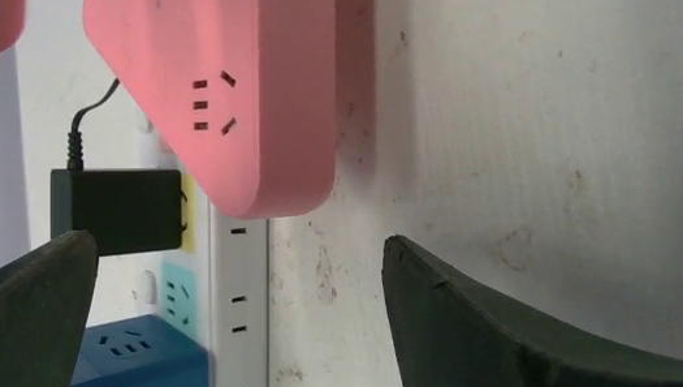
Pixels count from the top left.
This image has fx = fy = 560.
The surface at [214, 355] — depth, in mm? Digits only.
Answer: 228
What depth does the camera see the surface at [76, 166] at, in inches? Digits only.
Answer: 8.3
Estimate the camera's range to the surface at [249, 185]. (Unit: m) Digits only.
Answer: 0.154
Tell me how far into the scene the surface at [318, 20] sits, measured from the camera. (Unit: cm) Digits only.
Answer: 15.9
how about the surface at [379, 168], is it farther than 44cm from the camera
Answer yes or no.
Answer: no
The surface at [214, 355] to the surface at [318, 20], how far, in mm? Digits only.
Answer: 142
